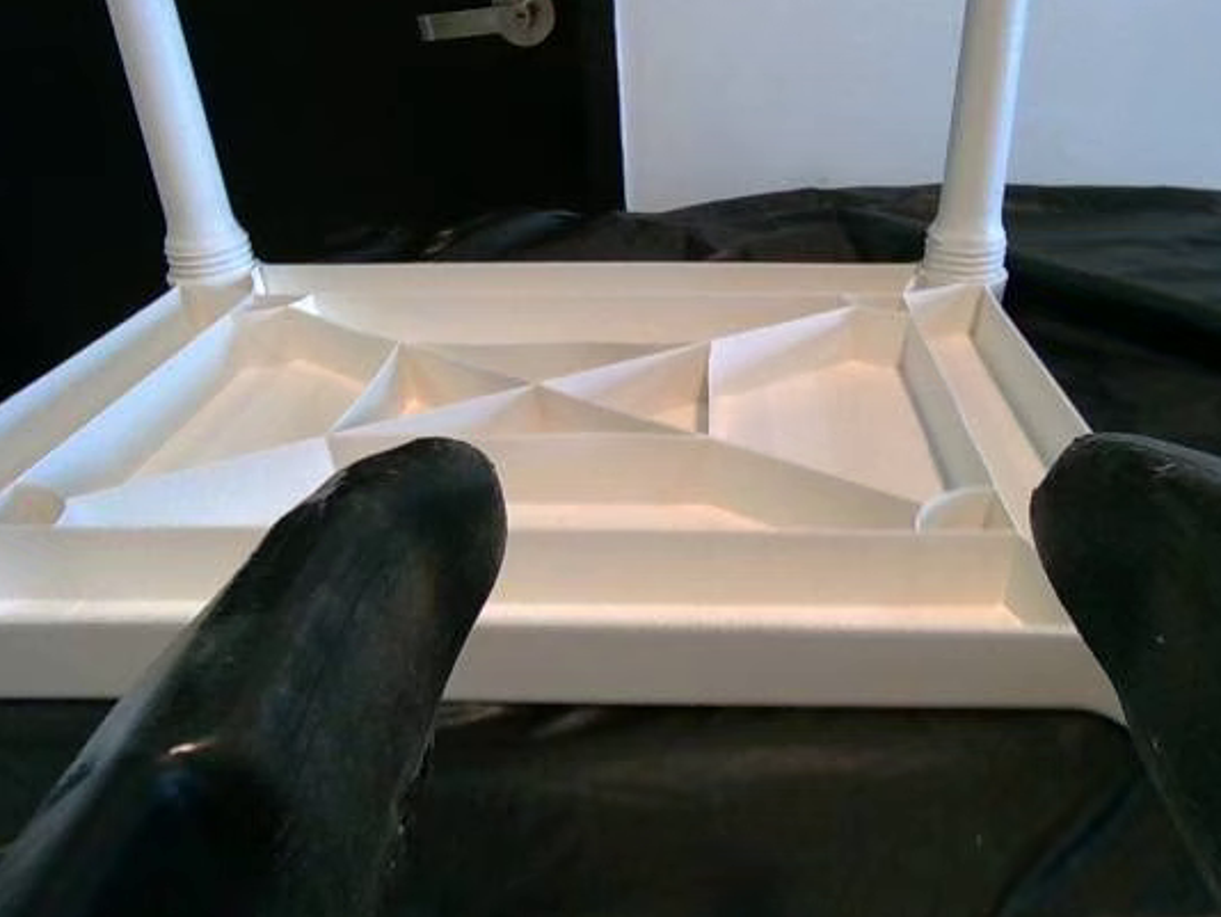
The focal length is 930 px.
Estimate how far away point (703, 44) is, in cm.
76.7
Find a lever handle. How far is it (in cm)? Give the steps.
Pixel: (490, 12)
Edge pixels: (437, 11), (554, 11)
Apparent size = 554 − 437 = 117 px
Actual size ≈ 9.5 cm
Depth = focal length × actual size / apparent size = 930 × 9.5 / 117 = 75.5 cm
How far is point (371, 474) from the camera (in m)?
0.084
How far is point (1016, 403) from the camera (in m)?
0.425
